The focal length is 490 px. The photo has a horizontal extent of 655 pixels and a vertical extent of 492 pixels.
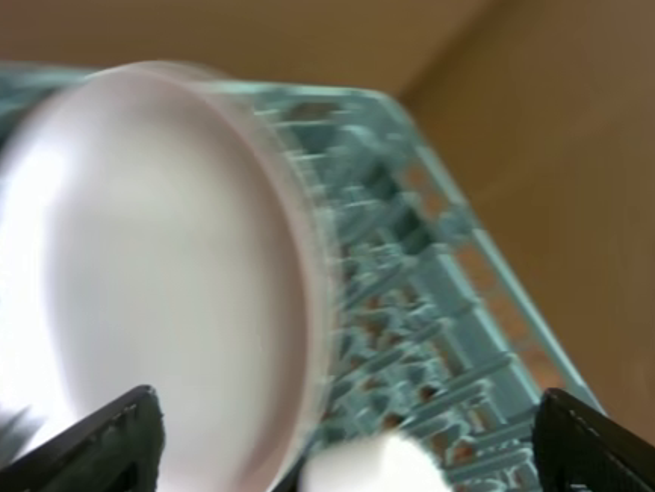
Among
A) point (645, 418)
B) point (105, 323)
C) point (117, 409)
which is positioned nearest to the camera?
point (117, 409)

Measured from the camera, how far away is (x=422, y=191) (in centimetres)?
45.0

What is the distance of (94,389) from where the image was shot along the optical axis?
215mm

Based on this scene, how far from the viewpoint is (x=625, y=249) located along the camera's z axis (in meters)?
0.524

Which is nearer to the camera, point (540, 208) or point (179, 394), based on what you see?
point (179, 394)

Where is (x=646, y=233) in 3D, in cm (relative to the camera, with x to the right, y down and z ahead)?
(34.1, -1.3, 50.7)

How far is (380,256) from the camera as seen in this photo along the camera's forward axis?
0.440m

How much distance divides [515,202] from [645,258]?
15.4 centimetres

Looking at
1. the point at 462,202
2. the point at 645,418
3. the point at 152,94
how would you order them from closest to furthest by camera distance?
the point at 152,94
the point at 462,202
the point at 645,418

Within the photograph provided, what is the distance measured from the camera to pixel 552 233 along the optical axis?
575mm

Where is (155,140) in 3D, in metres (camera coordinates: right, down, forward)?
(-0.064, -0.040, 0.185)

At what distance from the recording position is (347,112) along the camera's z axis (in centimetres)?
44.7

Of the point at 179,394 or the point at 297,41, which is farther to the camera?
the point at 297,41

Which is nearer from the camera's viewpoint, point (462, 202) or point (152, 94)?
point (152, 94)

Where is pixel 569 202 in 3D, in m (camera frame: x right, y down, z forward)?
(0.279, -0.051, 0.552)

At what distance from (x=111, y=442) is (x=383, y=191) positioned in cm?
40.8

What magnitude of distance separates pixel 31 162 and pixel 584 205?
533 millimetres

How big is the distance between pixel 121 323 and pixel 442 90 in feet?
1.771

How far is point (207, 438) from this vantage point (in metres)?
0.189

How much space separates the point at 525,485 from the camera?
15.14 inches

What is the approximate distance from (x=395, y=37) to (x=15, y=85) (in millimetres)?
380

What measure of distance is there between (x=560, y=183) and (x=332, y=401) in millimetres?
383

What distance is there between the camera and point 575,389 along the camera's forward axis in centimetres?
40.7
